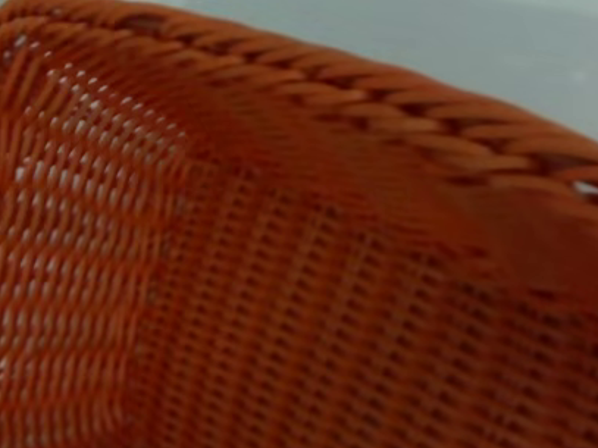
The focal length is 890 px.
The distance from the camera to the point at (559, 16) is 29.9 centimeters.
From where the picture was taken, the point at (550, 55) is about 29.5 centimeters away.
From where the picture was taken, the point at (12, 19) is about 30.0 centimeters away.
